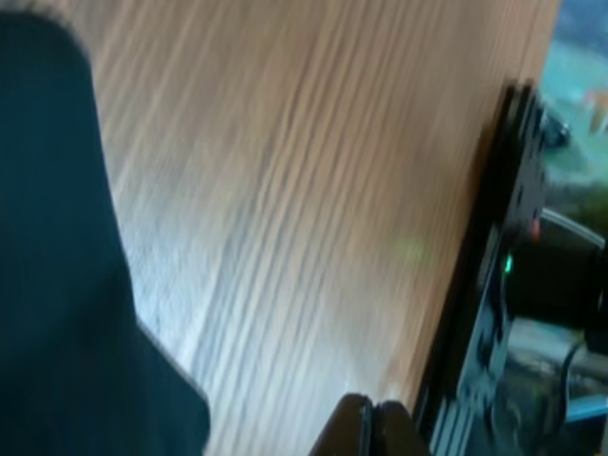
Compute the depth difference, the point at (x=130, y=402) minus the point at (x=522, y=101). -24.1 cm
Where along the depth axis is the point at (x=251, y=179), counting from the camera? 23.1 cm
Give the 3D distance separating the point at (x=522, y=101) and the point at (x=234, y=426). 31.4 cm
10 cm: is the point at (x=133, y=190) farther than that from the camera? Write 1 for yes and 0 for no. 1
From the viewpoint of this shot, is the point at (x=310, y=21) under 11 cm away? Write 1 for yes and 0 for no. 0
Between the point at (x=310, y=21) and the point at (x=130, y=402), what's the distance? 17.3 cm
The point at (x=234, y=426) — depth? 24.1 cm
